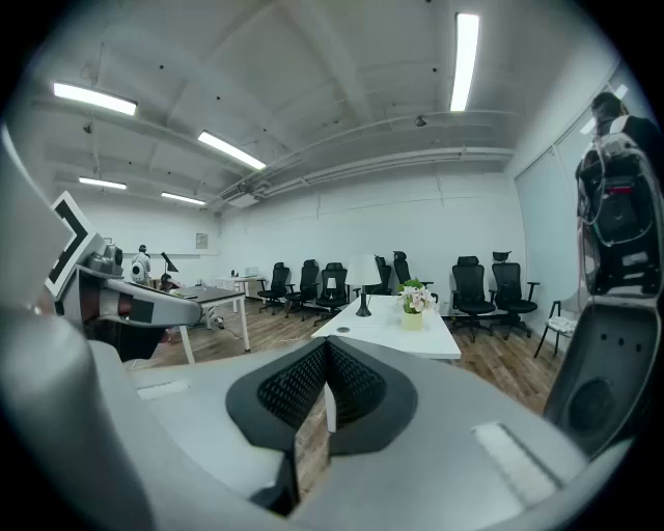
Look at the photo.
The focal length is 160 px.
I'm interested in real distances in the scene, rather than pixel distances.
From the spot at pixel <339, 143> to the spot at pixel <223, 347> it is 3.64 m.
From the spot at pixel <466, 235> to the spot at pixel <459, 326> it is 1.43 m.
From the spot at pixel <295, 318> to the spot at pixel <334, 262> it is 1.29 m.
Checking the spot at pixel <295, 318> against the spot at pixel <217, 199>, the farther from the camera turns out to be the spot at pixel <217, 199>.
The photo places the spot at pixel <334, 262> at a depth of 2.98 m.
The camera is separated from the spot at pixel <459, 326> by 1.89 m.
